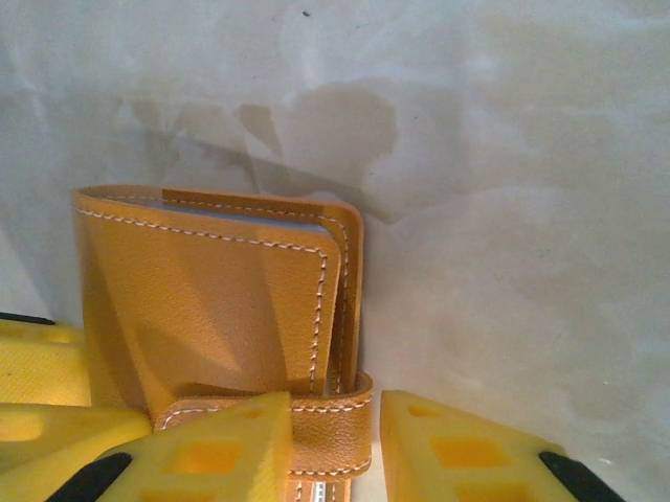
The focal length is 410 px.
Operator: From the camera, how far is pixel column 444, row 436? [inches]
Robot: Roughly 2.8 inches from the viewpoint.
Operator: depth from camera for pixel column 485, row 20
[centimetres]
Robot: Somewhere near 7.4 centimetres.
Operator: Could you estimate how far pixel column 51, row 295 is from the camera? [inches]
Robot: It's about 5.9 inches away.
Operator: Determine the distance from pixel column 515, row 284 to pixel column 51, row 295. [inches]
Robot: Somewhere around 6.1 inches.
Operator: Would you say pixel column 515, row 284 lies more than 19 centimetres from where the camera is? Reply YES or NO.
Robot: NO
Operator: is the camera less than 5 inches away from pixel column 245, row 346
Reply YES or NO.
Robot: YES
